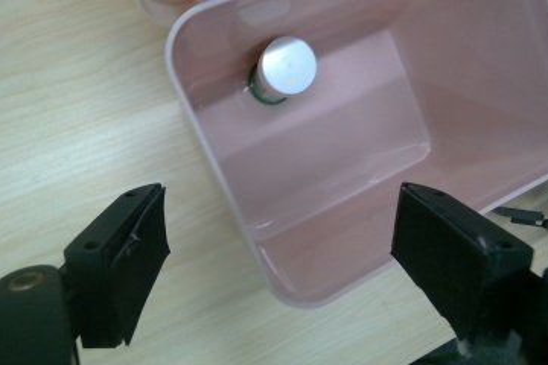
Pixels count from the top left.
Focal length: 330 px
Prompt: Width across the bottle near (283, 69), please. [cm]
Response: 3.9 centimeters

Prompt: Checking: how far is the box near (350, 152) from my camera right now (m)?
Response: 0.304 meters

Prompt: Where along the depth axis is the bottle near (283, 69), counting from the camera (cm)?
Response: 23.1 centimeters

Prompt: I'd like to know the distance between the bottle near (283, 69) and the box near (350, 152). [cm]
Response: 11.3 centimeters

